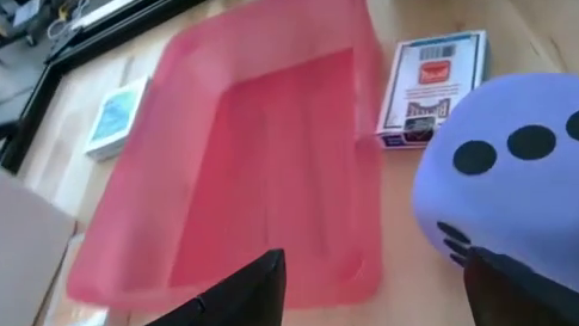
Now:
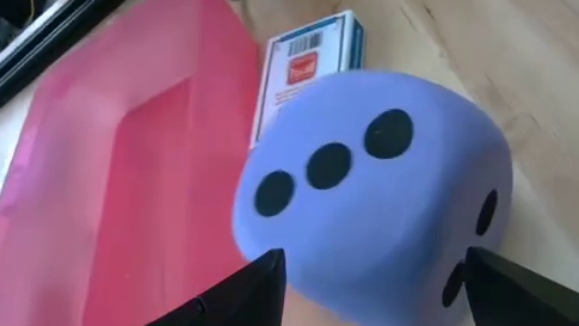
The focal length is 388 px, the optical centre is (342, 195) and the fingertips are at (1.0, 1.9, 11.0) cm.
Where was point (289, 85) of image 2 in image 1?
[421, 84]
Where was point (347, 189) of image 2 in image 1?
[552, 162]
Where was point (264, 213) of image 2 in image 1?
[465, 171]
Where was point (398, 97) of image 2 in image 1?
out of view
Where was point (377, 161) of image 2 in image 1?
out of view
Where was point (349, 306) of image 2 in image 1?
[534, 255]
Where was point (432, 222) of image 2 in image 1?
out of view
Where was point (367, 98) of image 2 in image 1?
[566, 95]
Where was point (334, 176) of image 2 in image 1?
[538, 151]
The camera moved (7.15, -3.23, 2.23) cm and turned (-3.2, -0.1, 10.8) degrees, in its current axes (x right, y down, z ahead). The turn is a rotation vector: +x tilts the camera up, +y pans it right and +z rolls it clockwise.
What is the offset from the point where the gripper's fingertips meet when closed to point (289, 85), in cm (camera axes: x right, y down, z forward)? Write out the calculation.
In image 1: (421, 84)
Lens distortion: small
Corrected for the turn = (421, 84) rotated by (3.2, 0.1, -10.8) degrees = (399, 47)
Parallax in x = 399 - 289 = 110 px
Pixels from centre = 399 - 342 = 57 px
Depth = (focal length * move right - pixels from centre * move ahead) / parallax = (388 * 7.15 - 57 * 2.23) / 110 = (2774.2 - 127.11) / 110 = 2647.09 / 110 = 24.1 cm
Right of the camera = (x - centre x) * depth / focal length = (289 - 342) * 24.1 / 388 = -3.3 cm
Down from the camera = (y - centre y) * depth / focal length = (85 - 195) * 24.1 / 388 = -6.8 cm
From the fingertips = (right, down, depth) - fingertips = (-3.3, -6.8, 24.1) - (1.0, 1.9, 11.0) = (-4.3, -8.7, 13.1) cm
Between the fingers? no
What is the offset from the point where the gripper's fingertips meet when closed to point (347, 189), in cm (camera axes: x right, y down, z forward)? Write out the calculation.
In image 1: (552, 162)
Lens distortion: small
Corrected for the turn = (552, 162) rotated by (3.2, 0.1, -10.8) degrees = (543, 101)
Parallax in x = 543 - 347 = 196 px
Pixels from centre = 543 - 342 = 201 px
Depth = (focal length * move right - pixels from centre * move ahead) / parallax = (388 * 7.15 - 201 * 2.23) / 196 = (2774.2 - 448.23) / 196 = 2325.97 / 196 = 11.9 cm
Right of the camera = (x - centre x) * depth / focal length = (347 - 342) * 11.9 / 388 = 0.2 cm
Down from the camera = (y - centre y) * depth / focal length = (189 - 195) * 11.9 / 388 = -0.2 cm
From the fingertips = (right, down, depth) - fingertips = (0.2, -0.2, 11.9) - (1.0, 1.9, 11.0) = (-0.8, -2.1, 0.9) cm
Between the fingers? no
